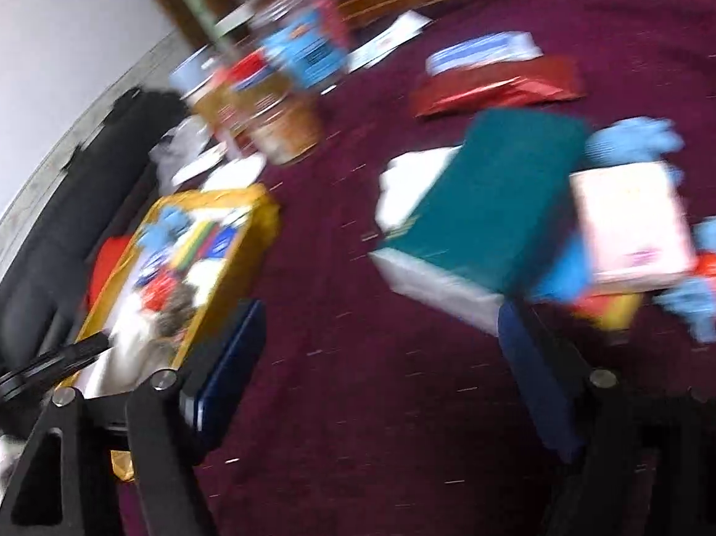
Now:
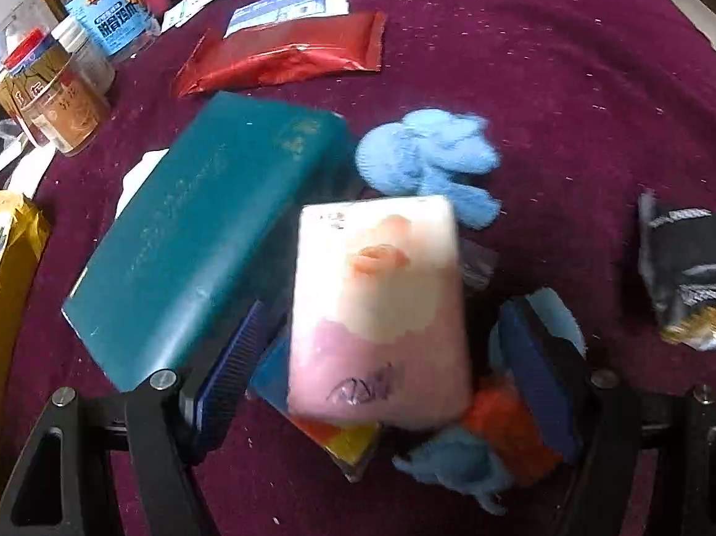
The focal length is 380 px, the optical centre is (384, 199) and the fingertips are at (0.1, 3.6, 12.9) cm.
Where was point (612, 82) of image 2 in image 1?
out of view
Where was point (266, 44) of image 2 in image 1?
[488, 78]
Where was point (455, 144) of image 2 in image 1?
[654, 135]
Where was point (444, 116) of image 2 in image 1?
[643, 121]
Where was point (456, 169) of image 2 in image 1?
[657, 150]
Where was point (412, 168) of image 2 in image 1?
[629, 150]
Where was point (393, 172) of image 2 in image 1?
[618, 153]
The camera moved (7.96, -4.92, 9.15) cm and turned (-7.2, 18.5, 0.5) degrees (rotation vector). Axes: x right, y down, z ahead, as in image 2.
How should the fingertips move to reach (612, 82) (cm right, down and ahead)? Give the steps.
In image 1: out of view, so can't triangulate
Depth ≈ 20.4 cm
Right of the camera ≈ 14.6 cm
Down from the camera ≈ -7.5 cm
Offset = (right, down, depth) - fingertips = (14.6, -7.5, 20.4) - (0.1, 3.6, 12.9) = (14.5, -11.1, 7.5) cm
Between the fingers? no
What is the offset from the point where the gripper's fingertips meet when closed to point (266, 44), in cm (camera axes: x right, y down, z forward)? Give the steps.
In image 1: (488, 78)
Lens distortion: too large to triangulate
Depth ≈ 26.6 cm
Right of the camera ≈ -9.1 cm
Down from the camera ≈ -12.0 cm
Offset = (right, down, depth) - fingertips = (-9.1, -12.0, 26.6) - (0.1, 3.6, 12.9) = (-9.2, -15.6, 13.7) cm
Between the fingers? no
